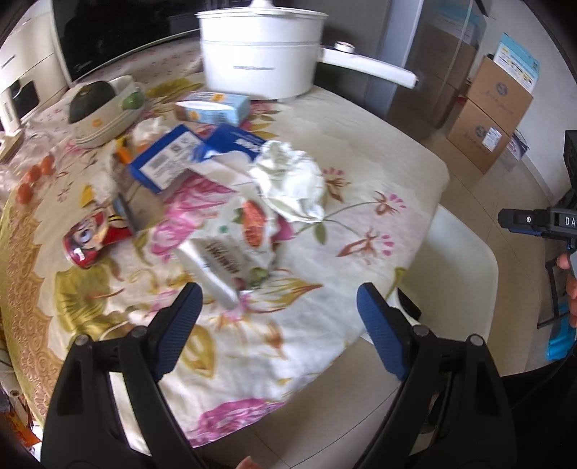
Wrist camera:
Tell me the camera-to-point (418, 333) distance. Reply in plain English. 0.067 m or so.
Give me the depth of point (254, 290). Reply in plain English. Approximately 0.184 m.
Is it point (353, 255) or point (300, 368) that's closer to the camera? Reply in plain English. Point (300, 368) is the nearer one.
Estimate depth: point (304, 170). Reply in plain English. Point (304, 170) sits about 0.187 m away.
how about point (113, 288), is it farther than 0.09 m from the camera Yep.
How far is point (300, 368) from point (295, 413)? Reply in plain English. ~0.342 m
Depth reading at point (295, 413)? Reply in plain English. I'd estimate 0.348 m.
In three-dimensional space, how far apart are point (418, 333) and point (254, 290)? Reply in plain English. I'd say 0.140 m.
